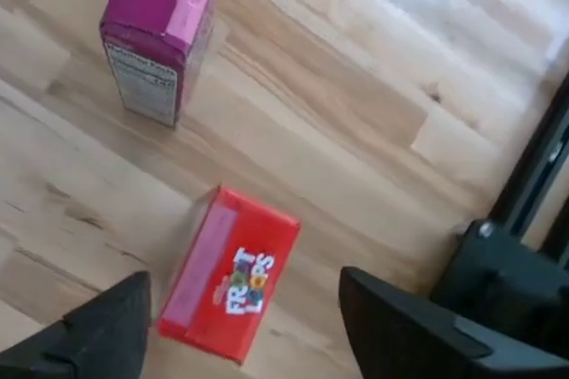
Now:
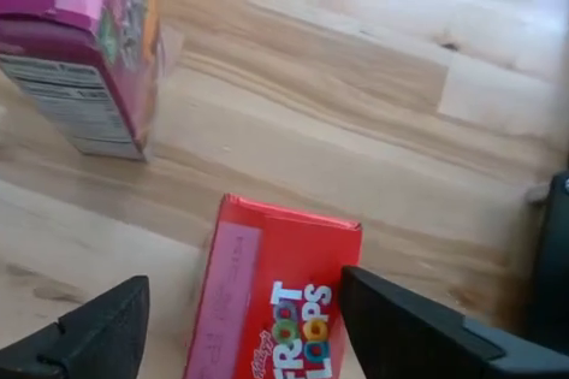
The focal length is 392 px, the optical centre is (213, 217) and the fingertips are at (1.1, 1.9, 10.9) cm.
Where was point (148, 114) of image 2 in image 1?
[189, 96]
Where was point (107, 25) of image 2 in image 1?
[193, 46]
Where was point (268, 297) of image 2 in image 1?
[233, 256]
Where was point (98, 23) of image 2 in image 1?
[189, 46]
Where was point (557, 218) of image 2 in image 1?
[464, 252]
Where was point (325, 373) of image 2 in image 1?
[257, 309]
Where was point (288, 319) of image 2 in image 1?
[242, 273]
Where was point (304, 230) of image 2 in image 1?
[265, 220]
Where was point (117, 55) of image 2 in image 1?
[190, 63]
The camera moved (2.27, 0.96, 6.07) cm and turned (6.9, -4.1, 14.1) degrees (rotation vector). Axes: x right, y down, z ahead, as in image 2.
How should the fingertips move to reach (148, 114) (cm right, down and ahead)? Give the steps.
In image 1: (189, 96)
Lens distortion: small
Without the rotation = (189, 96) rotated by (-6.9, 4.1, -14.1) degrees = (195, 152)
Disparity in x = 195 - 148 = 47 px
Pixels from centre = 195 - 213 = -18 px
Depth = (focal length × move right - pixels from centre × move ahead) / disparity = (392 × 2.27 - (-18) × 6.07) / 47 = (889.84 - (-109.26)) / 47 = 999.1 / 47 = 21.3 cm
Right of the camera = (x - centre x) × depth / focal length = (148 - 213) × 21.3 / 392 = -3.5 cm
Down from the camera = (y - centre y) × depth / focal length = (114 - 217) × 21.3 / 392 = -5.6 cm
From the fingertips = (right, down, depth) - fingertips = (-3.5, -5.6, 21.3) - (1.1, 1.9, 10.9) = (-4.6, -7.5, 10.4) cm
Would closing now pinch that exact spot? no
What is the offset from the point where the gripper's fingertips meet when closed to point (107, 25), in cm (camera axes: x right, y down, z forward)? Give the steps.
In image 1: (193, 46)
Lens distortion: small
Without the rotation = (193, 46) rotated by (-6.9, 4.1, -14.1) degrees = (188, 106)
Disparity in x = 188 - 107 = 81 px
Pixels from centre = 188 - 213 = -25 px
Depth = (focal length × move right - pixels from centre × move ahead) / disparity = (392 × 2.27 - (-25) × 6.07) / 81 = (889.84 - (-151.75)) / 81 = 1041.59 / 81 = 12.9 cm
Right of the camera = (x - centre x) × depth / focal length = (107 - 213) × 12.9 / 392 = -3.5 cm
Down from the camera = (y - centre y) × depth / focal length = (25 - 217) × 12.9 / 392 = -6.3 cm
From the fingertips = (right, down, depth) - fingertips = (-3.5, -6.3, 12.9) - (1.1, 1.9, 10.9) = (-4.6, -8.2, 2.0) cm
Would closing now pinch that exact spot? no
